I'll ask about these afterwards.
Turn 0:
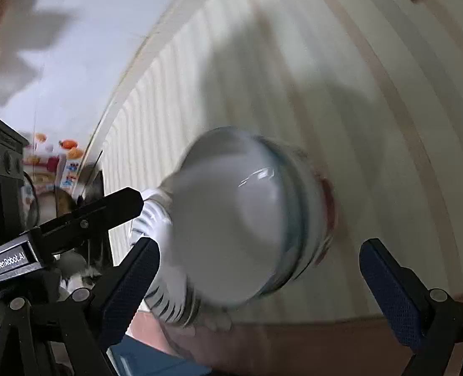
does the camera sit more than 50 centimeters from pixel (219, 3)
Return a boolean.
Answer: false
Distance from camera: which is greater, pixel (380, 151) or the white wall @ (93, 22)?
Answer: The white wall @ (93, 22) sits farther back.
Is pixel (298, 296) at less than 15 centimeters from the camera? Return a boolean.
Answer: false
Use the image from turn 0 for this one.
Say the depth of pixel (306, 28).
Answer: Depth: 21.3 centimeters.
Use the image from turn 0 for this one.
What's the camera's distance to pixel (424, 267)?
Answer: About 14.8 centimeters from the camera.
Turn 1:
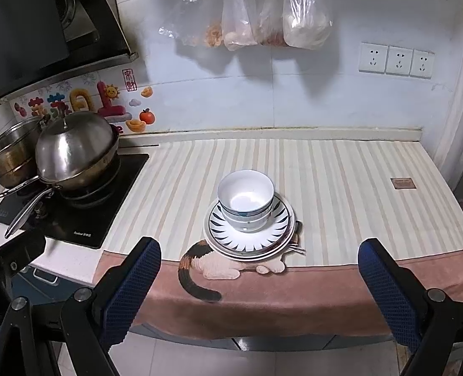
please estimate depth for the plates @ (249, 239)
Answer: It's roughly 53.9 centimeters from the lens.
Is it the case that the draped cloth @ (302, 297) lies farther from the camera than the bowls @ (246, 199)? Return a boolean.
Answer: false
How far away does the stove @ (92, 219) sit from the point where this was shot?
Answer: 66.5 centimeters or so.
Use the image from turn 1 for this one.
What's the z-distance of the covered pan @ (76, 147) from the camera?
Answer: Close to 59.6 centimeters.
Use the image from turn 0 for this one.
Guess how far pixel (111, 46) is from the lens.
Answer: Close to 41.4 centimeters.
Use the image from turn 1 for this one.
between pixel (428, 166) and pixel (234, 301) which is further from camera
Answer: Pixel (428, 166), by depth.
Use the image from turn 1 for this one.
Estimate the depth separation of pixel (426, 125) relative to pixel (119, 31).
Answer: Approximately 16.3 centimeters.
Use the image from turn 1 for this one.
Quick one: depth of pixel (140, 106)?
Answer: It's 82.3 centimeters away.
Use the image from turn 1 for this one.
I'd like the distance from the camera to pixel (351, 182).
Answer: It's about 65.5 centimeters away.
